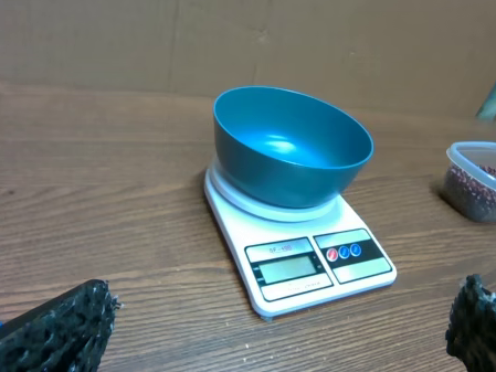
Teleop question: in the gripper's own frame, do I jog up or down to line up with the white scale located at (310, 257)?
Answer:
Shift down.
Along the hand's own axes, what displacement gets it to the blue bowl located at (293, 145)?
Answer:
It's 0.6 cm right, 9.3 cm down and 34.8 cm forward.
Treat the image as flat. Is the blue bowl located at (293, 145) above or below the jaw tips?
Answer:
In the image, the blue bowl located at (293, 145) is above the jaw tips.
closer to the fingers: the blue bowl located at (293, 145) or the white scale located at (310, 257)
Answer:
The closer one is the white scale.
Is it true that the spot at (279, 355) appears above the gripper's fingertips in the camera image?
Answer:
No.
